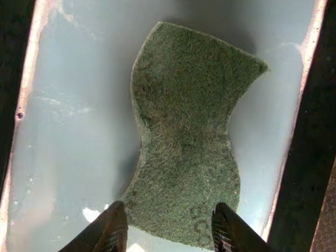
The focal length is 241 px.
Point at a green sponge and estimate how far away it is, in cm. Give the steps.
Pixel: (186, 129)
Edges: (163, 238), (207, 35)
Apparent span = √((207 - 163)² + (238 - 35)²) = 208 px
Actual span ≈ 11.4 cm
Distance = focal length × actual span / apparent span = 241 × 11.4 / 208 = 13.2 cm
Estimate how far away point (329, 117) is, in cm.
13.5
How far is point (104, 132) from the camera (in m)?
0.151
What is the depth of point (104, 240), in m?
0.066
